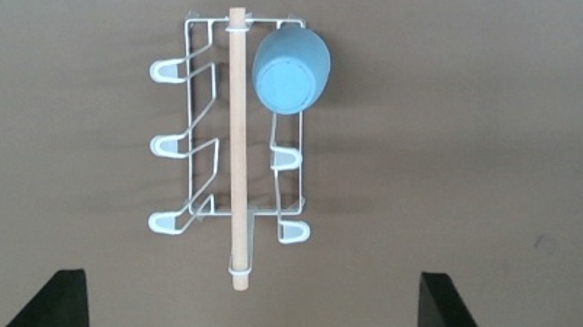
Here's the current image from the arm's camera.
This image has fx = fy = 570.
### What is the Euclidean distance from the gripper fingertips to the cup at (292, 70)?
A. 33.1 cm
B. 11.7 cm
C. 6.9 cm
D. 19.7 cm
A.

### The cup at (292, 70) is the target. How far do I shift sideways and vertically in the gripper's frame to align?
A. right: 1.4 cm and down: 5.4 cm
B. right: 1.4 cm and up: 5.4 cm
B.

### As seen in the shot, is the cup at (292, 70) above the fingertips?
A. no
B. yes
B.

